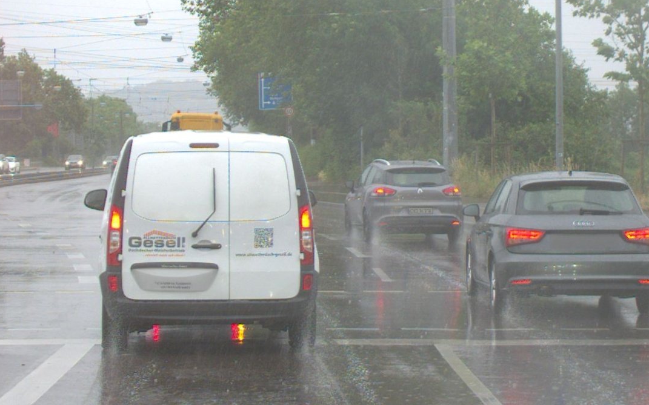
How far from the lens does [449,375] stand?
50.2 feet

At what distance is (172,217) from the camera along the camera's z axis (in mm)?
16021

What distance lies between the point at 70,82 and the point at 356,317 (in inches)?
112

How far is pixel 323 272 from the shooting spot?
16.2 meters

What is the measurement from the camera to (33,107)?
15802 millimetres

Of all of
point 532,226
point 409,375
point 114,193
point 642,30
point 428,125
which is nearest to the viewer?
point 409,375

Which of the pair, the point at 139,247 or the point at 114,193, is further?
the point at 114,193

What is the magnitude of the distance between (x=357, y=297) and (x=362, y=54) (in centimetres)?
6087

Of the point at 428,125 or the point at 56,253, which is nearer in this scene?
the point at 56,253

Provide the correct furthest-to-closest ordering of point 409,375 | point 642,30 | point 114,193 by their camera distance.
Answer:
point 642,30, point 114,193, point 409,375

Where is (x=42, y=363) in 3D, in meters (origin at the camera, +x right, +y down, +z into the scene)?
(-2.17, 1.23, 15.92)

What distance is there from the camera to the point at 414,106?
233 feet

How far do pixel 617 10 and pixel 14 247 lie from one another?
113 ft

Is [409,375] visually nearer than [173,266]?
Yes

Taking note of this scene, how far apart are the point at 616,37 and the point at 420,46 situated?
25.5 m

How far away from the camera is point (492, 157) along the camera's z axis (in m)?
68.5

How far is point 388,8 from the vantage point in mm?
74907

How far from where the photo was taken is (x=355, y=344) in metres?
16.0

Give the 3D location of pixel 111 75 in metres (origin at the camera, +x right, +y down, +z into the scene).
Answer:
(-1.65, -0.98, 16.04)

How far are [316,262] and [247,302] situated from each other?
62 cm

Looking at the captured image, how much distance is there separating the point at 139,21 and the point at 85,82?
63cm

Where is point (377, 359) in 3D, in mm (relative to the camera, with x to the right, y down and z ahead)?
(413, 1217, 16153)

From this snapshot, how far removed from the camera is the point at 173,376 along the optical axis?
52.4ft
